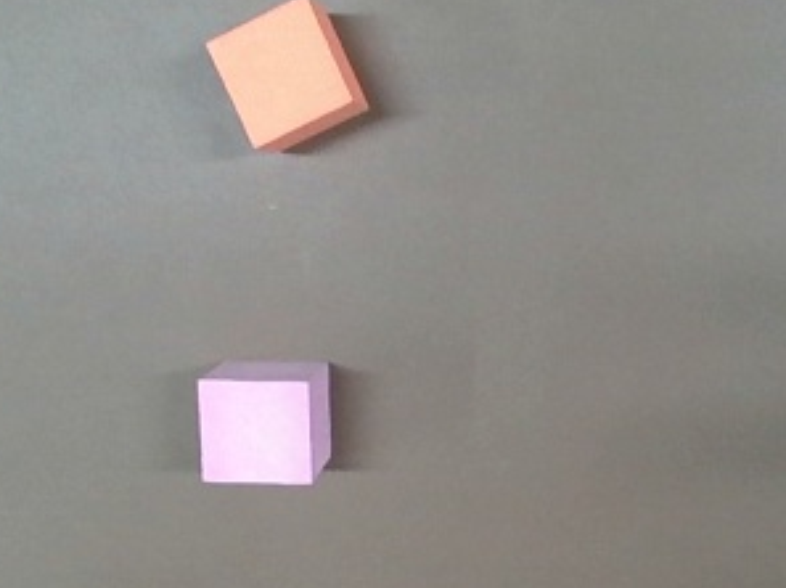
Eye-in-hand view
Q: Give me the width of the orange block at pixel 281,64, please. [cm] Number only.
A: 6.3
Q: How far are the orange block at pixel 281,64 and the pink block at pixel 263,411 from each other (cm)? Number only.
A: 18.7
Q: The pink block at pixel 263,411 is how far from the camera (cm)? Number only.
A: 57.1
